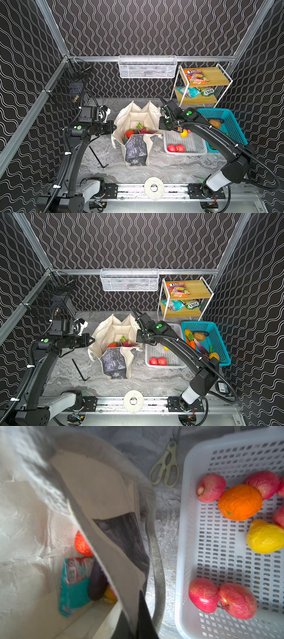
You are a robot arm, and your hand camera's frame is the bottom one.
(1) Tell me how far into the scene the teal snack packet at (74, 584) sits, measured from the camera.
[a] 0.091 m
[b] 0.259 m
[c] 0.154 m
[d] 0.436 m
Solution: b
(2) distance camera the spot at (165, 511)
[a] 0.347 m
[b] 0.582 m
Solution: a
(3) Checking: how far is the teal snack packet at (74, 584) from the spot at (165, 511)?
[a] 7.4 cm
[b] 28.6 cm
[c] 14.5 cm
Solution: b
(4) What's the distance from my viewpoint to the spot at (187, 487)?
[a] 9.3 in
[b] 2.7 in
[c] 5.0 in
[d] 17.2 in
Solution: a
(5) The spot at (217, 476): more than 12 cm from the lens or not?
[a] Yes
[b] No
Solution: a
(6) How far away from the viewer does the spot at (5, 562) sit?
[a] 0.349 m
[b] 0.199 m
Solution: b
